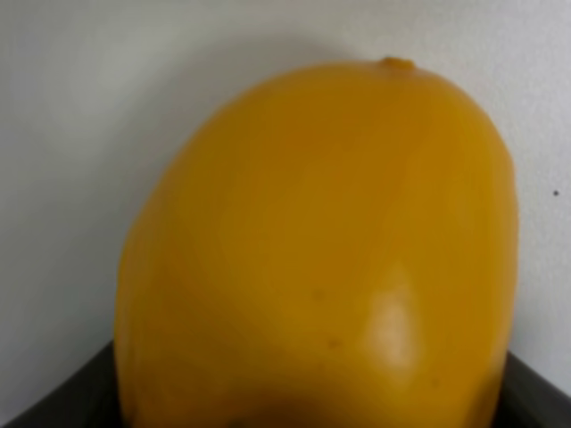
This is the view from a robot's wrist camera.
Can you tell me which is farther away, pixel (486, 335) or pixel (510, 324)? Pixel (510, 324), by depth.
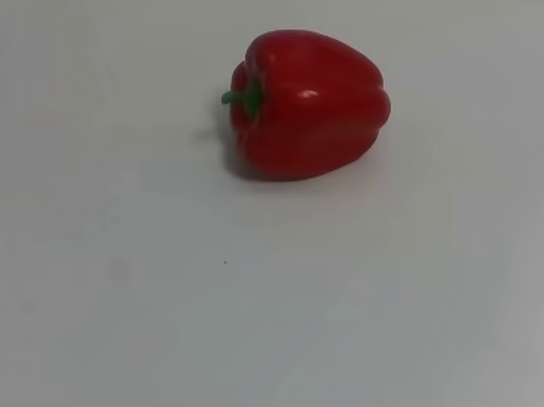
Can you tell me which is farther away, pixel (82, 121) or pixel (283, 331)? Pixel (82, 121), by depth.
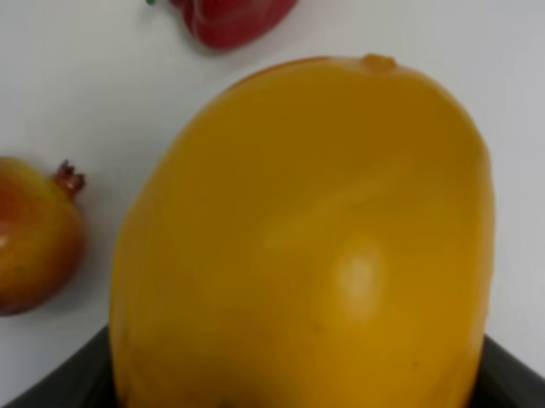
Can you tell me which is farther away, pixel (533, 358) or pixel (77, 222)? Pixel (77, 222), by depth.
